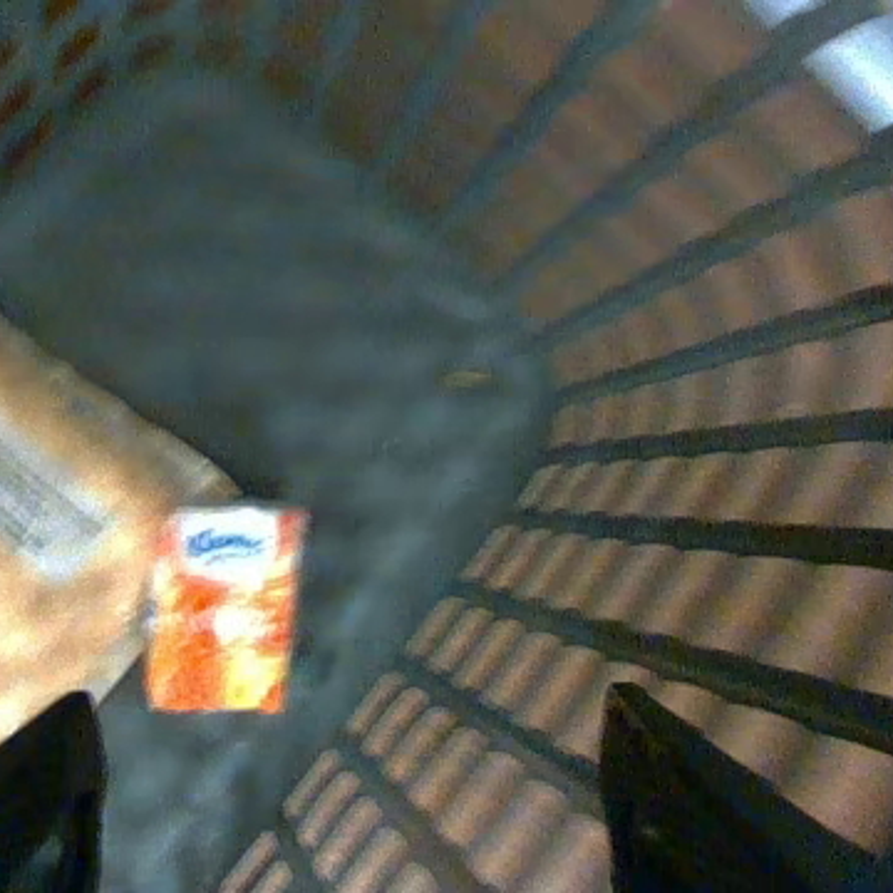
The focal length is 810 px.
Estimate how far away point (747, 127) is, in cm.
20.4
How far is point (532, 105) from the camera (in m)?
0.25
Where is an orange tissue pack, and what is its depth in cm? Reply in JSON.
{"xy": [224, 579], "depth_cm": 28.3}
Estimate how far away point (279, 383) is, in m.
0.33
